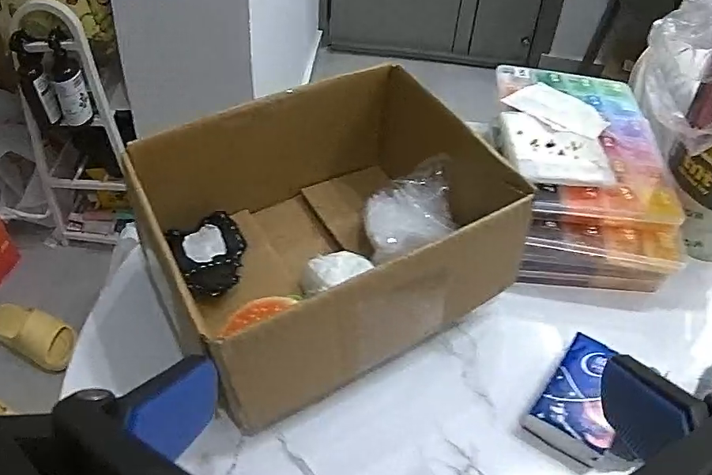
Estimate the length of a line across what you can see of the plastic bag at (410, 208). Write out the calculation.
True size ≈ 6.0 cm
Endpoints: (365, 227), (446, 194)
Size in the image = sqrt((446 - 365)^2 + (227 - 194)^2) = 87 px
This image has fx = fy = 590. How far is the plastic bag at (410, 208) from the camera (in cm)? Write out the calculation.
Distance from the camera = focal length * true size / size in the image = 590 * 6.0 / 87 = 40.7 cm
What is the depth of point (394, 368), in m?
0.360
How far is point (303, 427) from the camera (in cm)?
32.5
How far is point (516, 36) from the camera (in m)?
1.925
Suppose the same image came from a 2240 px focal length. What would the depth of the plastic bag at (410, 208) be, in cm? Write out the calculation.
Distance from the camera = focal length * true size / size in the image = 2240 * 6.0 / 87 = 154.5 cm
